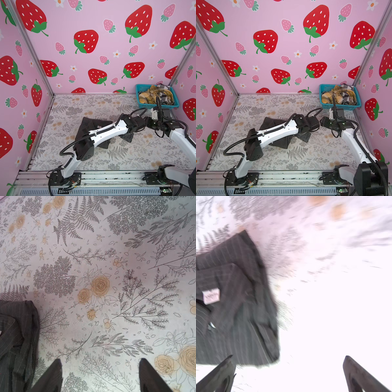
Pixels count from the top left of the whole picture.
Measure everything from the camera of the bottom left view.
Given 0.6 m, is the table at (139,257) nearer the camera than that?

Yes.

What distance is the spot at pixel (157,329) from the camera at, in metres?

0.209 m.

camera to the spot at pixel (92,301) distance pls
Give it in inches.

10.5 in.

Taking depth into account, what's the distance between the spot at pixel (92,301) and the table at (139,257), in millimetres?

115 mm.

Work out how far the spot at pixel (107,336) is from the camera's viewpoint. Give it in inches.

9.7 in.

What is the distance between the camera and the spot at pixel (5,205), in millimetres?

439 mm.

